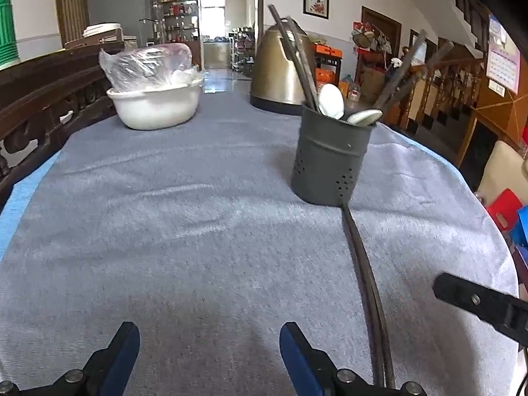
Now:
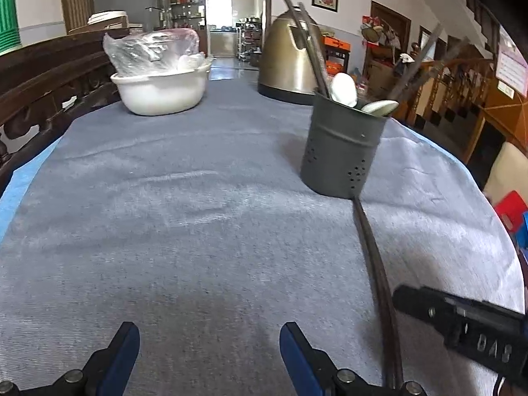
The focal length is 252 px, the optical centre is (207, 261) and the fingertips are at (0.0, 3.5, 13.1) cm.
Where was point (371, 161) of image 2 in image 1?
[359, 169]
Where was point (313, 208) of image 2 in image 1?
[302, 217]
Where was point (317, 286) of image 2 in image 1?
[307, 291]
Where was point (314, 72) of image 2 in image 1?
[302, 85]
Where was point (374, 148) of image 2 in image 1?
[361, 157]
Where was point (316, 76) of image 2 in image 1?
[304, 90]
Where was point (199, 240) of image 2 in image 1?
[195, 250]
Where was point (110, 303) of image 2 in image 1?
[112, 312]
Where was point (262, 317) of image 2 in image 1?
[255, 322]
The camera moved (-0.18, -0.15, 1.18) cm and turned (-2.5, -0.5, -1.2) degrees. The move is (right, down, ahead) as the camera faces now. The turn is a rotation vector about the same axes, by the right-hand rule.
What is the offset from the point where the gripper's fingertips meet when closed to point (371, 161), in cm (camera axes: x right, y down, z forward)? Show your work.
In image 1: (359, 169)
Lens distortion: too large to triangulate
Estimated depth ≈ 19.7 cm
Right of the camera ≈ 16.3 cm
Down from the camera ≈ -9.9 cm
Offset = (right, down, depth) - fingertips = (16.3, -9.9, 19.7) - (0.0, 3.5, 13.1) = (16.3, -13.4, 6.6) cm
Between the fingers? no
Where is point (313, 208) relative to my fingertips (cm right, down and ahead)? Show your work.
In image 1: (302, 217)
Lens distortion: small
With the camera's turn undone = (302, 217) rotated by (2.5, 0.5, 1.2) degrees = (306, 207)
Parallax in x = 306 - 313 = -7 px, too small to triangulate
Estimated depth ≈ 22.2 cm
Right of the camera ≈ 10.1 cm
Down from the camera ≈ -5.0 cm
Offset = (right, down, depth) - fingertips = (10.1, -5.0, 22.2) - (0.0, 3.5, 13.1) = (10.1, -8.5, 9.1) cm
Between the fingers? no
